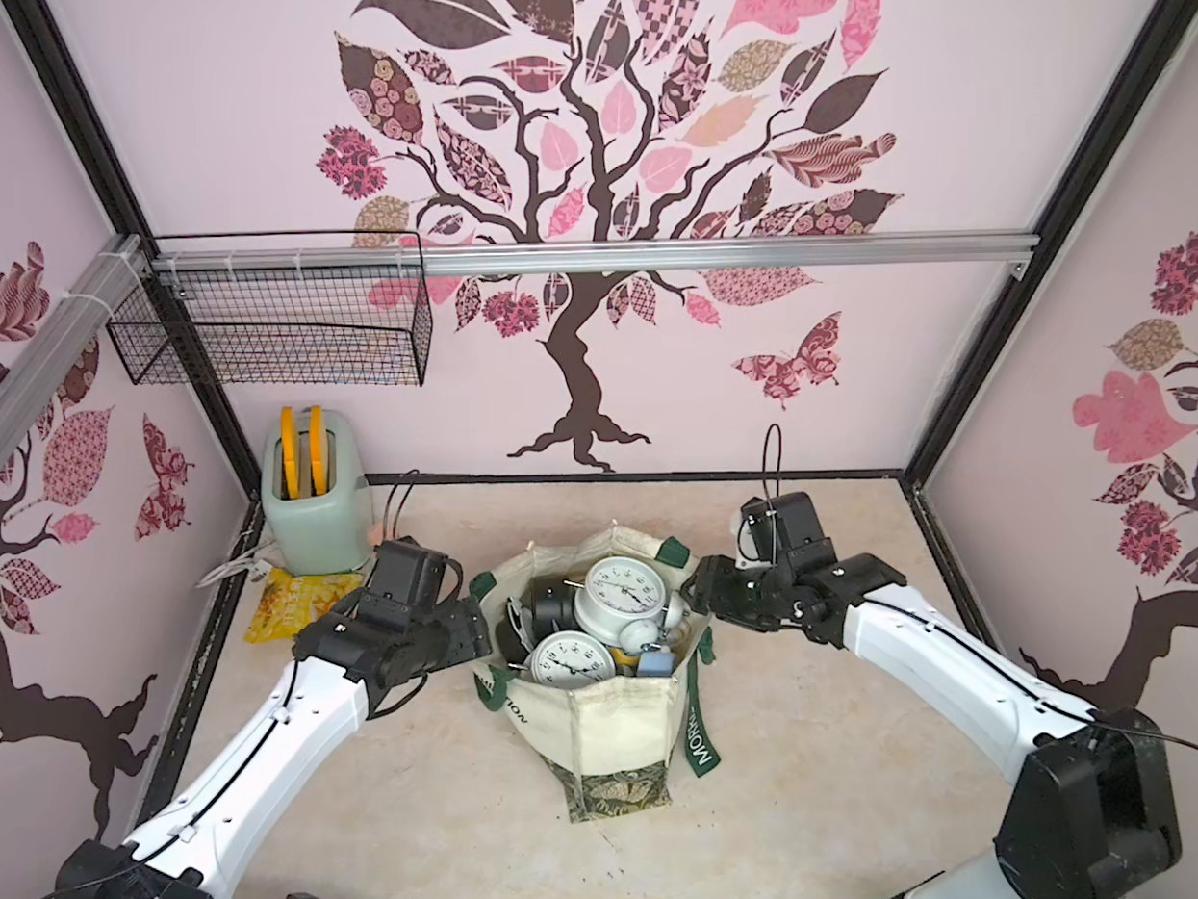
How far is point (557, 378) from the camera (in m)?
1.131
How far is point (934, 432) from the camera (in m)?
1.186
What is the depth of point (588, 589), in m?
0.863
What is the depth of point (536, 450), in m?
1.244
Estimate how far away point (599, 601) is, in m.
0.848
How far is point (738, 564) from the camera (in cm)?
78.7
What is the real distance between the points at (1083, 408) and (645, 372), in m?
0.597
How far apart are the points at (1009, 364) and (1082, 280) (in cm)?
14.9
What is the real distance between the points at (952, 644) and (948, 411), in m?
0.759
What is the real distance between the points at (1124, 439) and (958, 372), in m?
0.327
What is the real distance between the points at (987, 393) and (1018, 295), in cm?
16.5
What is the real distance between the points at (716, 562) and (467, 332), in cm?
54.5
